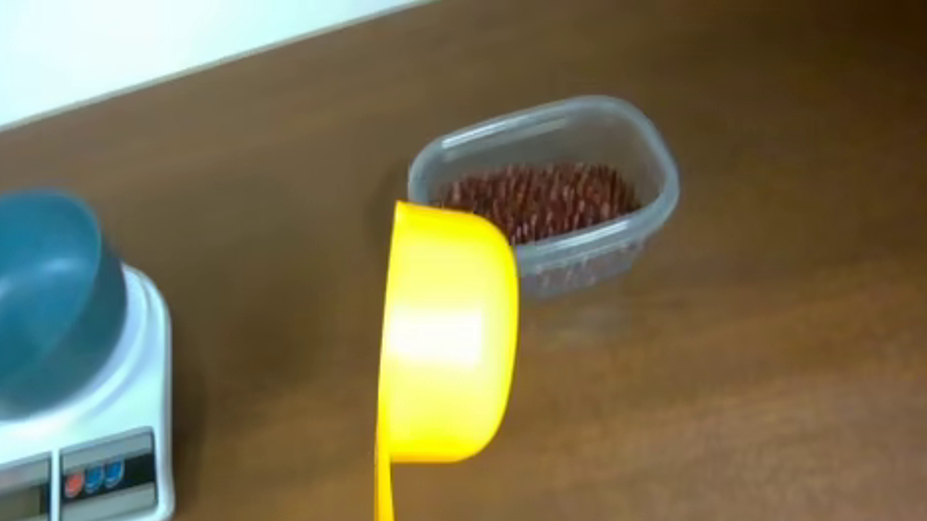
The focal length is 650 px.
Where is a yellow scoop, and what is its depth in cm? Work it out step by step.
Location: (452, 300)
Endpoints: (379, 388), (505, 400)
Size in pixels = sqrt((505 - 379)**2 + (400 - 388)**2) = 127 px
Physical size ~ 2.6 cm
Depth = focal length * physical size / size in pixels = 650 * 2.6 / 127 = 13.3 cm
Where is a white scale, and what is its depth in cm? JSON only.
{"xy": [64, 470], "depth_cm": 42.5}
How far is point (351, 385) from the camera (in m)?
0.439
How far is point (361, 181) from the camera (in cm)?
53.8
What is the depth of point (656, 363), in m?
0.405
